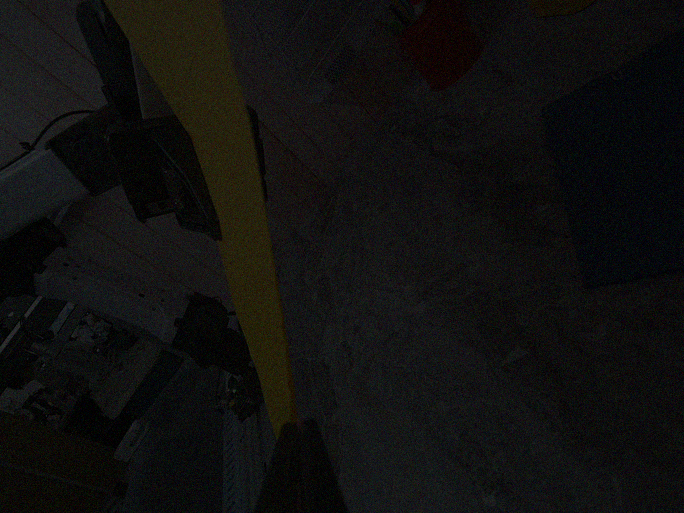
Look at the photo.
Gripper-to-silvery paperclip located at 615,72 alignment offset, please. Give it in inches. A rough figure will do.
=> right: 12 inches, up: 4 inches
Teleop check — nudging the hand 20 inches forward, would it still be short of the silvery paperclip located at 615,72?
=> no
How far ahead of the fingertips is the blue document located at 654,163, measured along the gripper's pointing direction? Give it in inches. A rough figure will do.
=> 7 inches
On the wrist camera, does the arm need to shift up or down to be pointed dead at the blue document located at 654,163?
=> up
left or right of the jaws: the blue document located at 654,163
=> right
